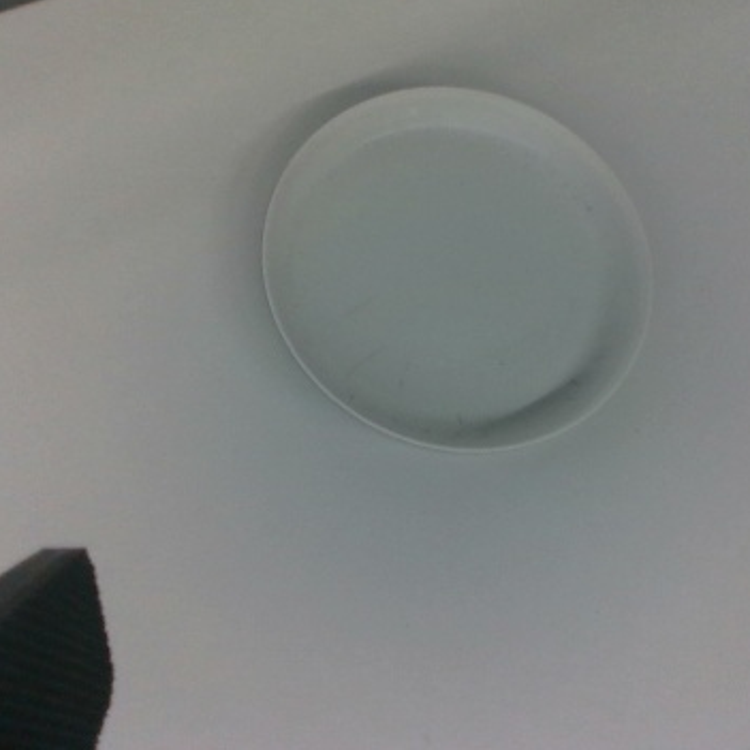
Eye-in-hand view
What would you say the width of the white bowl is?
A) 4.6 centimetres
B) 18.7 centimetres
C) 2.3 centimetres
D) 9.3 centimetres
Answer:
B) 18.7 centimetres
how far is the white bowl at (456, 263) from the table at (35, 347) in real life
A) 19.7 centimetres
B) 12.7 centimetres
C) 30.4 centimetres
D) 47.0 centimetres
Answer:
A) 19.7 centimetres
